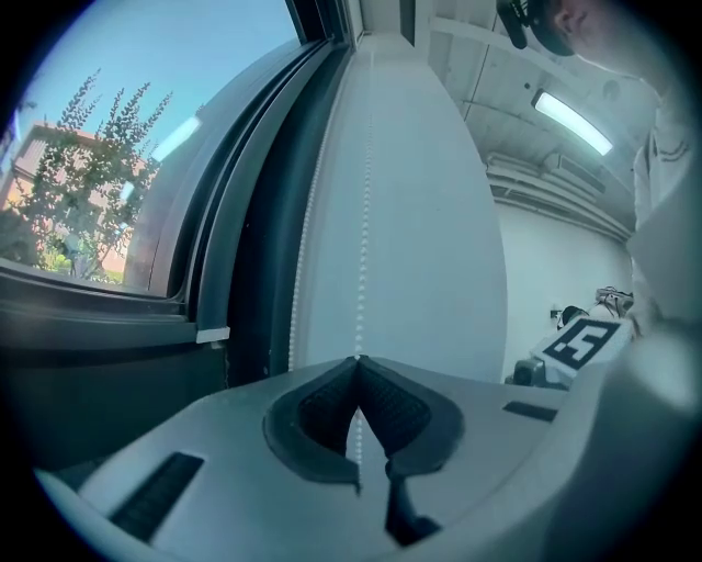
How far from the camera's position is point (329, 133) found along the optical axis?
8.11 inches

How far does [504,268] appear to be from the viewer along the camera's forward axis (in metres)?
0.140

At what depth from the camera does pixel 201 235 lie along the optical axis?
0.104m

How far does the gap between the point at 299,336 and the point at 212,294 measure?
0.303 feet

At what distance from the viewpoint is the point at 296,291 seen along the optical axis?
0.172 metres

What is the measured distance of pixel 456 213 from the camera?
0.515 feet

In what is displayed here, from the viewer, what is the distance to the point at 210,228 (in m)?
0.104

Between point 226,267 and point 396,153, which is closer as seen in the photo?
point 226,267

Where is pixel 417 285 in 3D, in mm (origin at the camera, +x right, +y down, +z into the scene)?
(62, 7, 154)

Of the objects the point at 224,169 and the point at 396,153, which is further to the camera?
the point at 396,153

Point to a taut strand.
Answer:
[363, 218]

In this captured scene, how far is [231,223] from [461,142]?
0.304m

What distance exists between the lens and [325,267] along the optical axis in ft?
0.565

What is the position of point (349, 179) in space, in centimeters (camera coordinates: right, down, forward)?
(-0.4, -12.2, 18.5)

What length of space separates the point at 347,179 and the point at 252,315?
184mm

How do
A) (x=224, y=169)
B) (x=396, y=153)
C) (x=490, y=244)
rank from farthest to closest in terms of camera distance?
(x=396, y=153)
(x=490, y=244)
(x=224, y=169)

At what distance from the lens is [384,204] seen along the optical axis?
17.2 centimetres

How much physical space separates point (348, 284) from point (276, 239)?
0.082 meters
